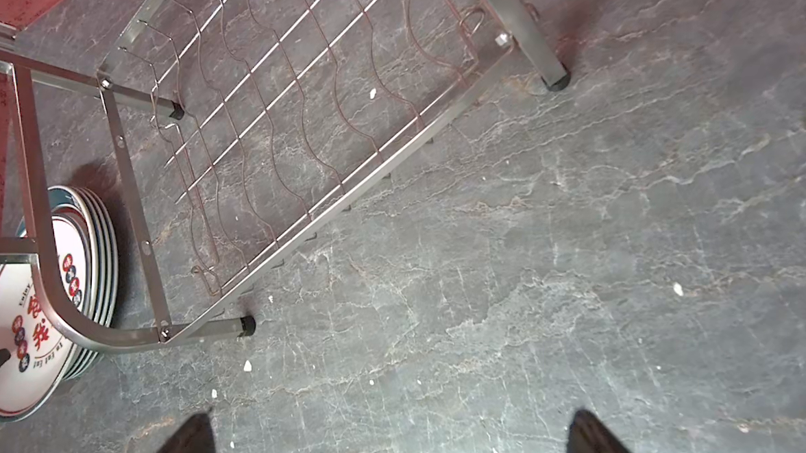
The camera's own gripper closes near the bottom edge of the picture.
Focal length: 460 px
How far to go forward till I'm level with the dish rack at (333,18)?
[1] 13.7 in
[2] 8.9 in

[1]

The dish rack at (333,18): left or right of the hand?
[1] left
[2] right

[1]

